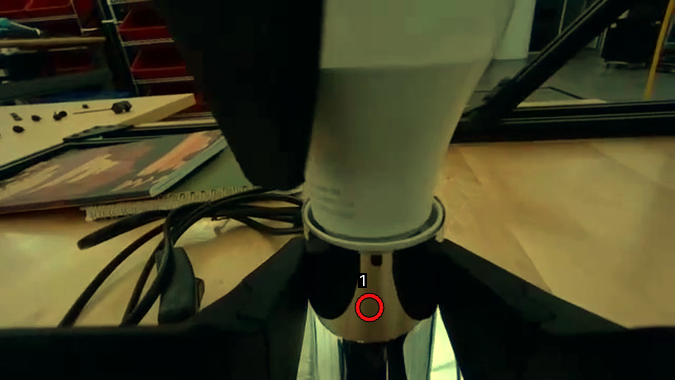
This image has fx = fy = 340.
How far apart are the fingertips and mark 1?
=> 2.4 cm
